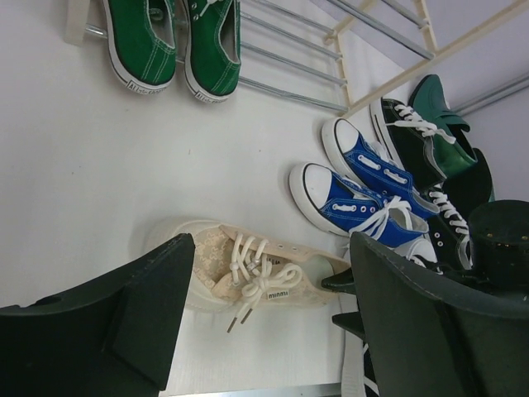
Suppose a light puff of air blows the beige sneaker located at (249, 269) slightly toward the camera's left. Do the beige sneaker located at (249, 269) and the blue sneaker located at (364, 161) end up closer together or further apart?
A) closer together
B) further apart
B
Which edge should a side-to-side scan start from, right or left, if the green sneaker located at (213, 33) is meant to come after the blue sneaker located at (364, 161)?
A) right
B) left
A
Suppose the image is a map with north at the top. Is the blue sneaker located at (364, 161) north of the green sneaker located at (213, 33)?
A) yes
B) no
B
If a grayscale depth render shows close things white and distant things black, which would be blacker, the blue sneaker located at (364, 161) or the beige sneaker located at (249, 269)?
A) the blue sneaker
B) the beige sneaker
A
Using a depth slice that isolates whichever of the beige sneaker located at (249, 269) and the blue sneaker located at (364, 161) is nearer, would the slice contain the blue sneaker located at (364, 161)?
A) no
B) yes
A
